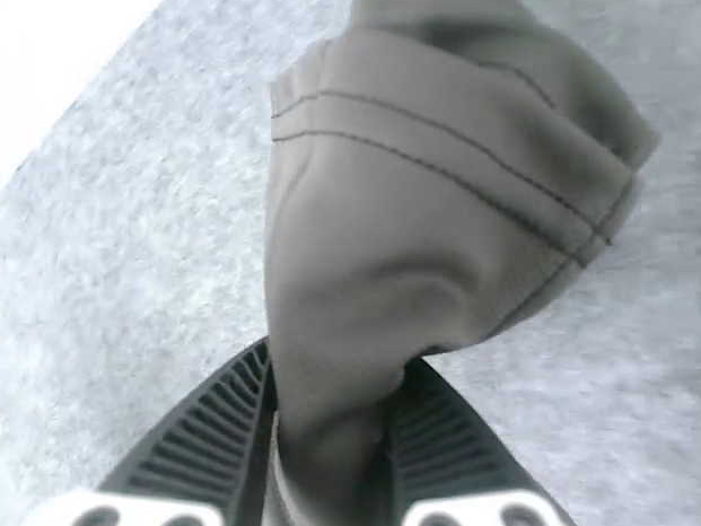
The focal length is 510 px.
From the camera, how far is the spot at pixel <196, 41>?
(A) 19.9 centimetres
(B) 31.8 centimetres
B
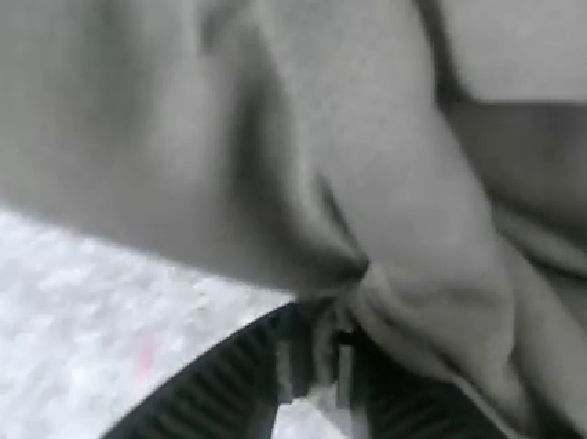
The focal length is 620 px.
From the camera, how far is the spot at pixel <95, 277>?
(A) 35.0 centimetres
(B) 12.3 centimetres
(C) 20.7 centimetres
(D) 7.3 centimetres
B
